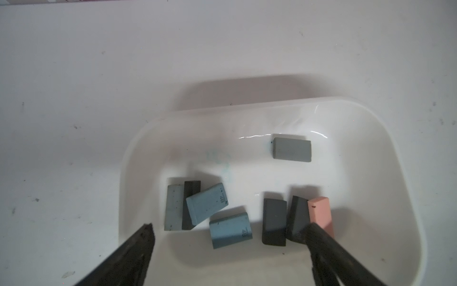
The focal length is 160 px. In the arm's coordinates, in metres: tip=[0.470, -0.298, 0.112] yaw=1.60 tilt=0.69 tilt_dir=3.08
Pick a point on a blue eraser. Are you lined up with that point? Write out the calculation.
Blue eraser: pixel (230, 230)
Spot straight below the gripper: (222, 206)
Gap right in the image ≈ 0.010 m
Gap up in the image ≈ -0.023 m
Image right, in the arm's axes = (cos(yaw), sin(yaw)) = (cos(1.60), sin(1.60)) = (-0.029, 1.000)
Image up, in the arm's axes = (-sin(yaw), cos(yaw)) = (-1.000, -0.029)
Move = gap right × image right + gap up × image up = 0.010 × (-0.029, 1.000) + (-0.023) × (-1.000, -0.029) = (0.023, 0.011) m
New position = tip + move = (0.470, -0.298) + (0.023, 0.011) = (0.493, -0.287) m
Distance to move = √(0.023² + 0.011²) = 0.025 m
Lined up (within 0.02 m)? 0.025 ≥ 0.02, so no
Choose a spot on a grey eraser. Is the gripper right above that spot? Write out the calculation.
Grey eraser: pixel (289, 149)
Spot straight below the gripper: (222, 206)
Gap right in the image ≈ 0.082 m
Gap up in the image ≈ 0.061 m
Image right, in the arm's axes = (cos(yaw), sin(yaw)) = (cos(1.60), sin(1.60)) = (-0.029, 1.000)
Image up, in the arm's axes = (-sin(yaw), cos(yaw)) = (-1.000, -0.029)
Move = gap right × image right + gap up × image up = 0.082 × (-0.029, 1.000) + 0.061 × (-1.000, -0.029) = (-0.063, 0.080) m
New position = tip + move = (0.470, -0.298) + (-0.063, 0.080) = (0.407, -0.218) m
Distance to move = √((-0.063)² + 0.080²) = 0.102 m
Lined up (within 0.02 m)? 0.102 ≥ 0.02, so no
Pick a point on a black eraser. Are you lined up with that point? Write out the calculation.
Black eraser: pixel (275, 206)
Spot straight below the gripper: (222, 206)
Gap right in the image ≈ 0.061 m
Gap up in the image ≈ -0.001 m
Image right, in the arm's axes = (cos(yaw), sin(yaw)) = (cos(1.60), sin(1.60)) = (-0.029, 1.000)
Image up, in the arm's axes = (-sin(yaw), cos(yaw)) = (-1.000, -0.029)
Move = gap right × image right + gap up × image up = 0.061 × (-0.029, 1.000) + (-0.001) × (-1.000, -0.029) = (-0.001, 0.061) m
New position = tip + move = (0.470, -0.298) + (-0.001, 0.061) = (0.469, -0.237) m
Distance to move = √((-0.001)² + 0.061²) = 0.061 m
Lined up (within 0.02 m)? 0.061 ≥ 0.02, so no
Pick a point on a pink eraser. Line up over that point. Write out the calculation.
Pink eraser: pixel (319, 204)
Spot straight below the gripper: (222, 206)
Gap right in the image ≈ 0.107 m
Gap up in the image ≈ 0.002 m
Image right, in the arm's axes = (cos(yaw), sin(yaw)) = (cos(1.60), sin(1.60)) = (-0.029, 1.000)
Image up, in the arm's axes = (-sin(yaw), cos(yaw)) = (-1.000, -0.029)
Move = gap right × image right + gap up × image up = 0.107 × (-0.029, 1.000) + 0.002 × (-1.000, -0.029) = (-0.005, 0.107) m
New position = tip + move = (0.470, -0.298) + (-0.005, 0.107) = (0.465, -0.191) m
Distance to move = √((-0.005)² + 0.107²) = 0.107 m
Lined up before the move (within 0.02 m)? 0.107 ≥ 0.02, so no
